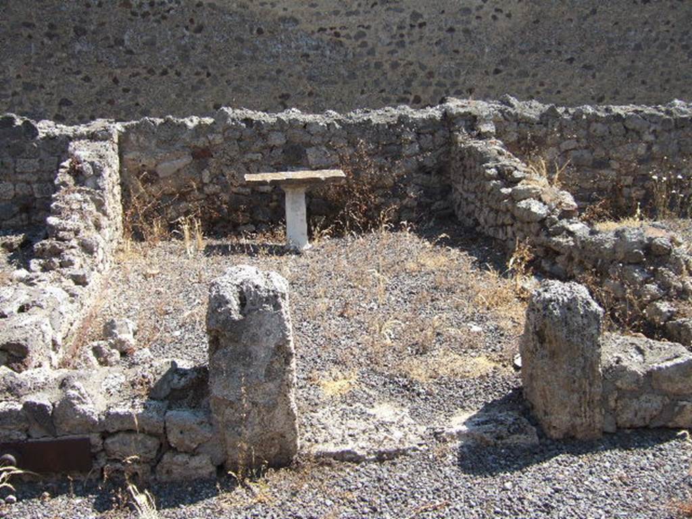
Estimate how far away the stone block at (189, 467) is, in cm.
409.4
